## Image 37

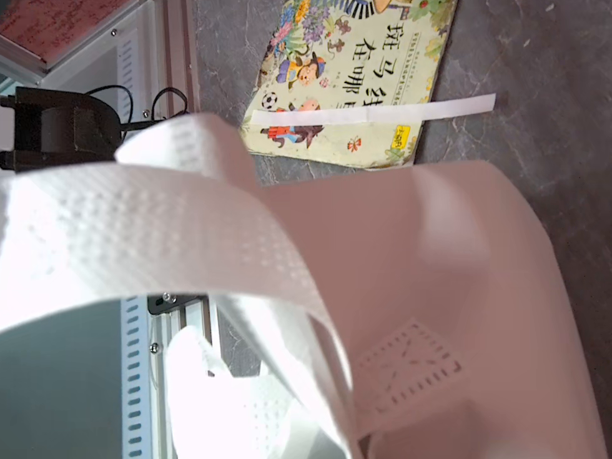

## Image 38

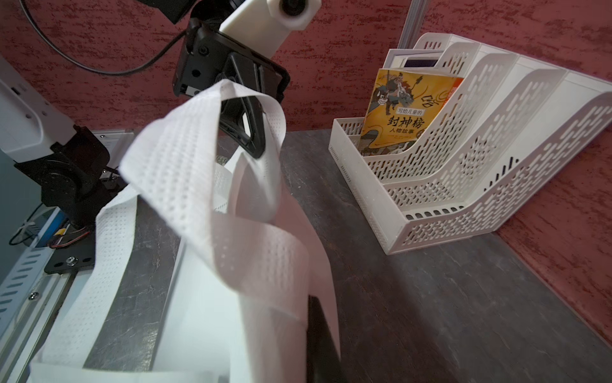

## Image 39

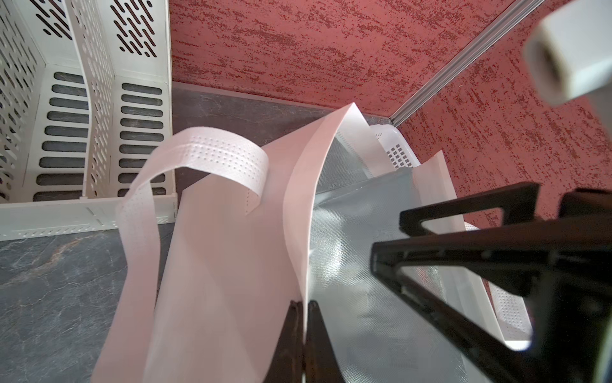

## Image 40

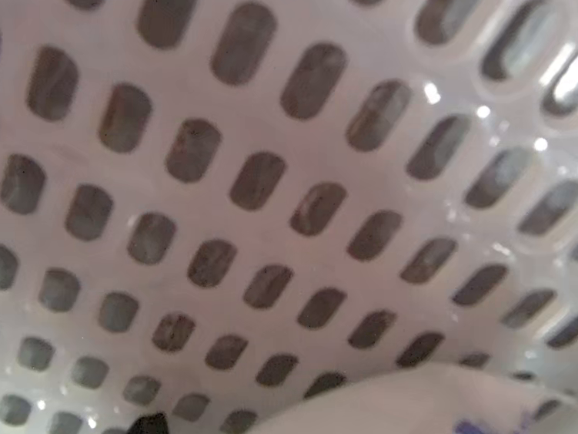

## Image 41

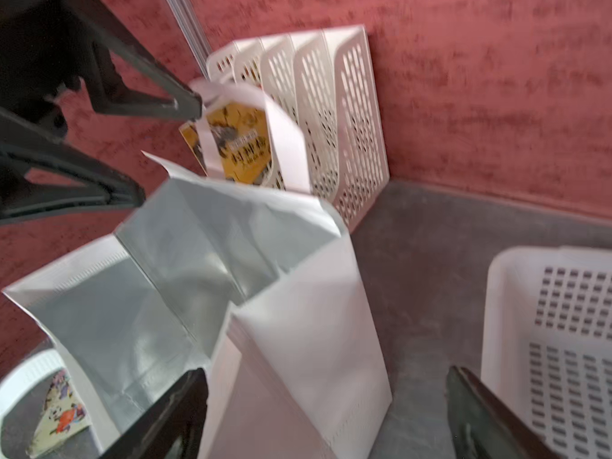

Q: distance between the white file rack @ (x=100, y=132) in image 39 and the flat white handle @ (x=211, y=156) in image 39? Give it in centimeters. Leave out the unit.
28.6
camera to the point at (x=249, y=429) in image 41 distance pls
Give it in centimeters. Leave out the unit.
18.0
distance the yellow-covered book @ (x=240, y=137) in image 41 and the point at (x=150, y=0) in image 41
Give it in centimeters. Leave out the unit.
39.0
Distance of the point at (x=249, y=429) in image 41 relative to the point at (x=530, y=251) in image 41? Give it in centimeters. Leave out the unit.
30.6
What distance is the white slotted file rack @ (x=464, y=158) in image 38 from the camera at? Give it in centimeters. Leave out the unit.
39.7
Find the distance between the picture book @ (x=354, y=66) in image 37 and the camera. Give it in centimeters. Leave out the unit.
38.0
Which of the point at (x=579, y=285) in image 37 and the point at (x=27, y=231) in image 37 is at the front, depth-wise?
point at (x=27, y=231) in image 37
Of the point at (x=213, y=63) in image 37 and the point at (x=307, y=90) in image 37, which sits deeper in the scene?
point at (x=213, y=63) in image 37
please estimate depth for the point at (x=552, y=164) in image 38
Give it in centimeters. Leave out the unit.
32.6
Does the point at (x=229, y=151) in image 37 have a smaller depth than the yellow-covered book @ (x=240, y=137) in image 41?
yes
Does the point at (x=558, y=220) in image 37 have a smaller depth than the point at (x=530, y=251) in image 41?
yes
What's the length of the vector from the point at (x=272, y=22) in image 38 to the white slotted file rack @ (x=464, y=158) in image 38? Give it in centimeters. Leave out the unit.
39.9
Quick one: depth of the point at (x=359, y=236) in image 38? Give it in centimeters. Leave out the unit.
41.3
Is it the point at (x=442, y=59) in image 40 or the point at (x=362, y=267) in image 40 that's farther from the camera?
point at (x=362, y=267) in image 40
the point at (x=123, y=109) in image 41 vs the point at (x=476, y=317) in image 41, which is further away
point at (x=476, y=317) in image 41
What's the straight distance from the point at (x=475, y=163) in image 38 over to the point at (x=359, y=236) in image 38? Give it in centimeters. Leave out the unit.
26.0
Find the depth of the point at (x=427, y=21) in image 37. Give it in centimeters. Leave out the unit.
35.1
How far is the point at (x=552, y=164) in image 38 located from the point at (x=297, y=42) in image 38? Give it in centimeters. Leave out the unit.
57.0
